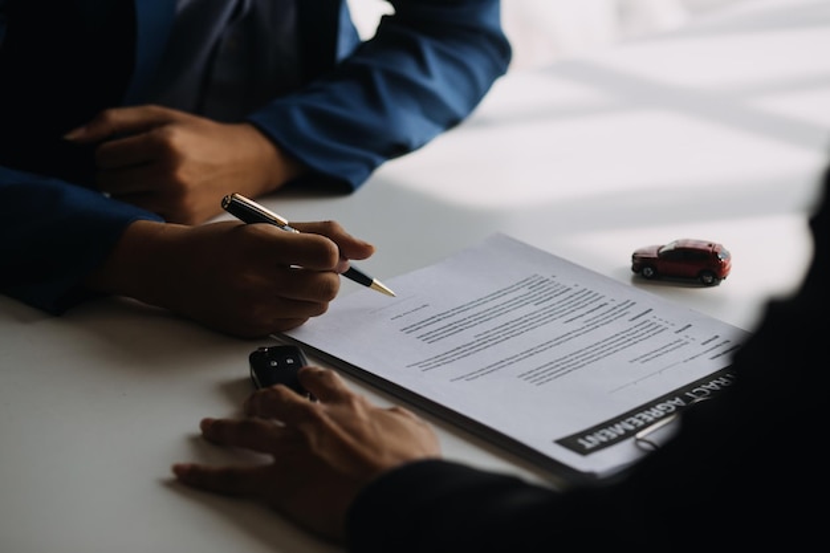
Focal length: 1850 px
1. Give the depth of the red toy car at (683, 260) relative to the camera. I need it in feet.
about 4.1 feet
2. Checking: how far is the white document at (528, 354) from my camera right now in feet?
about 3.8 feet
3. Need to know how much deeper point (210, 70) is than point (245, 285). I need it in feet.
about 1.2 feet
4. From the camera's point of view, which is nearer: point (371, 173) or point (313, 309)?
point (313, 309)
